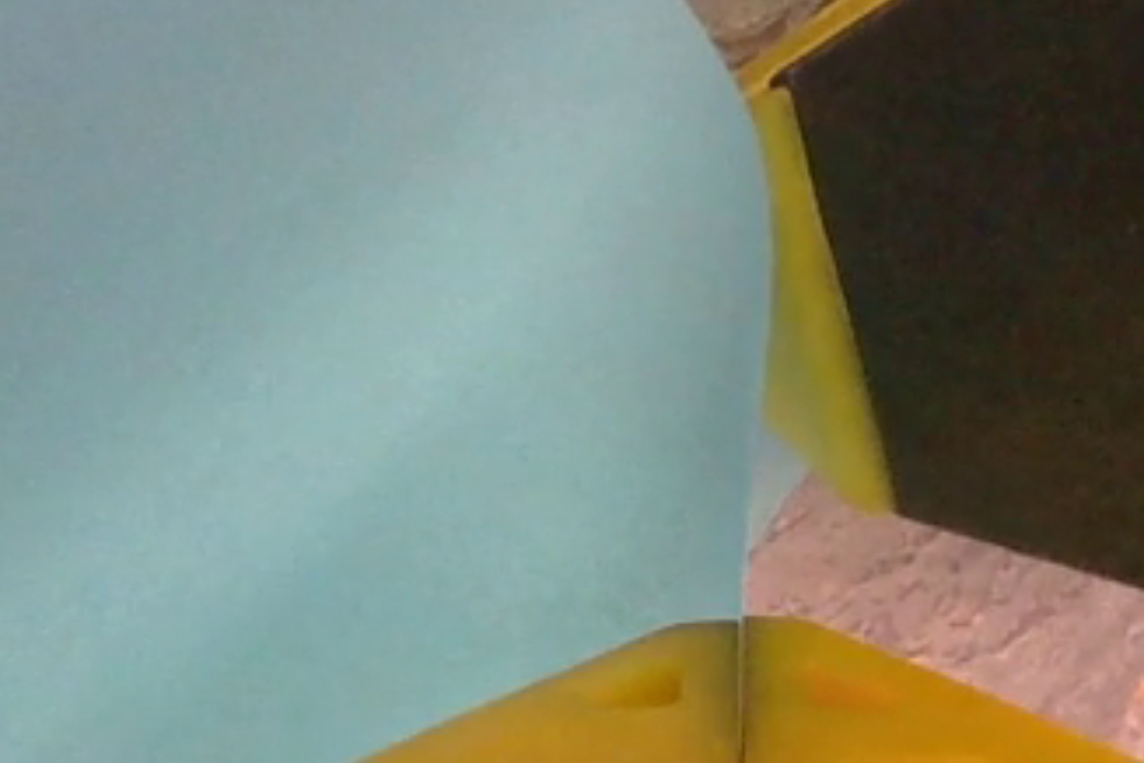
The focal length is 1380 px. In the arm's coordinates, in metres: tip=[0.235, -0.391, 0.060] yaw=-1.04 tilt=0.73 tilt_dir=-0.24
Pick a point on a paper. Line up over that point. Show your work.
Paper: pixel (173, 208)
Where the gripper would land: (491, 575)
Error right in the picture ~ -0.029 m
Error up in the picture ~ 0.035 m
Picture right, in the arm's axes = (cos(yaw), sin(yaw)) = (cos(-1.04), sin(-1.04)) = (0.506, -0.862)
Picture up, in the arm's axes = (-sin(yaw), cos(yaw)) = (0.862, 0.506)
Move = error right * picture right + error up * picture up = -0.029 * (0.506, -0.862) + 0.035 * (0.862, 0.506) = (0.015, 0.043) m
Target = tip + move = (0.235, -0.391) + (0.015, 0.043) = (0.250, -0.348) m
Distance to move = sqrt(0.015**2 + 0.043**2) = 0.046 m
Lined up already (within 0.02 m)? 0.046 >= 0.02, so no
